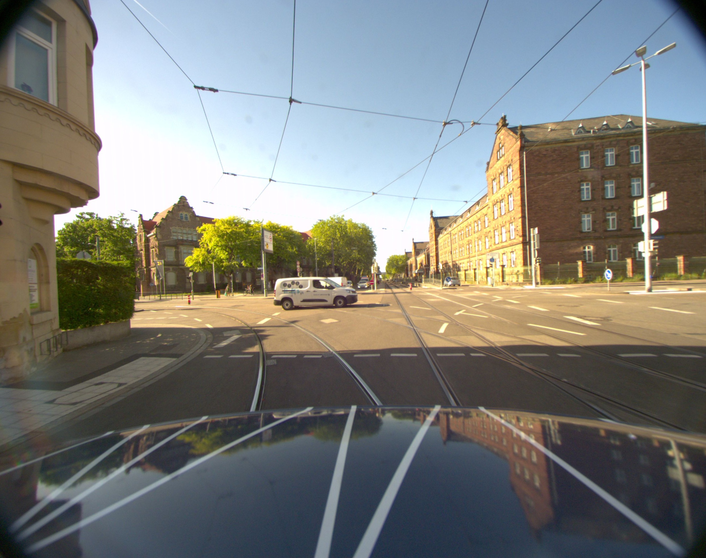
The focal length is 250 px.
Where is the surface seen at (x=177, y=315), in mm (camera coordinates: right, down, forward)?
(-10933, 2054, 15328)

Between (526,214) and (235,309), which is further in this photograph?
(526,214)

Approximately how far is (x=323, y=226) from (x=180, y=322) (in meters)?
46.4

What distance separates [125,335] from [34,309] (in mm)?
2795

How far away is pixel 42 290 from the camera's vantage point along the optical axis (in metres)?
5.63

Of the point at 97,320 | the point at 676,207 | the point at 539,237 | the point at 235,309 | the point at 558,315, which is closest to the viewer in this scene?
the point at 97,320

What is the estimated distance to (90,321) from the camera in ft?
22.4

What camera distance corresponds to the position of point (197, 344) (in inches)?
289

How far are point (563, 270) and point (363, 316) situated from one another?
31605 millimetres

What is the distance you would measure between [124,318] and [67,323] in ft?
4.84

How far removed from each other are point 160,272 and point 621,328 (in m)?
52.8

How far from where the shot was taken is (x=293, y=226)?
48.6 metres

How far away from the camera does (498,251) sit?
37.4m

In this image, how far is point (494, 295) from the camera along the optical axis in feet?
59.2

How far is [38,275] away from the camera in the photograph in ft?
18.2

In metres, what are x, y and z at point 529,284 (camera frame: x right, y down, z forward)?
(20.47, 0.30, 28.94)

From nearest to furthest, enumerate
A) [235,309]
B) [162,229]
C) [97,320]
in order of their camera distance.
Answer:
[97,320], [235,309], [162,229]

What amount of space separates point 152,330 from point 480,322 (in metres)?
12.6

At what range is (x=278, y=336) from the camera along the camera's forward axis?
26.0 ft

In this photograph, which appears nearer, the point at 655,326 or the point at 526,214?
the point at 655,326

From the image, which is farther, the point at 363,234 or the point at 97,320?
the point at 363,234

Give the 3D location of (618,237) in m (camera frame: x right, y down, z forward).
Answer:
(31.32, -5.18, 29.38)

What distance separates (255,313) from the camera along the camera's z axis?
47.2ft
